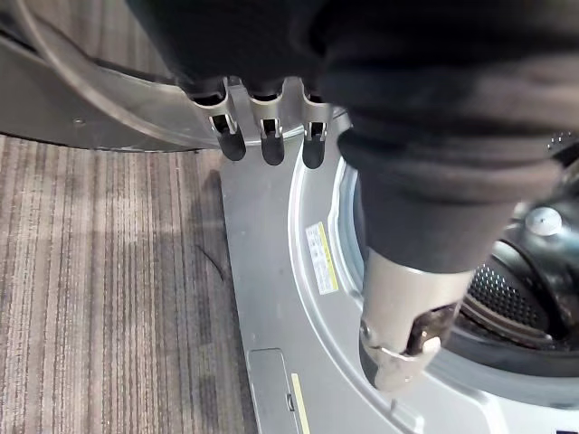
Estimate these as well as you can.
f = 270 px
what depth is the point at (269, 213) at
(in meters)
The depth is 0.395m.
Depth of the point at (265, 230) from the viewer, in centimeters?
It's 40.0cm away.
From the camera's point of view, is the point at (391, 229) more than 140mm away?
no
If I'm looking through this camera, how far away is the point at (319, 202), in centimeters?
About 31.5cm from the camera.
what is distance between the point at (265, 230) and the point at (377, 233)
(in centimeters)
34.0cm or so.
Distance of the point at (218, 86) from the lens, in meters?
It's about 0.117m away.
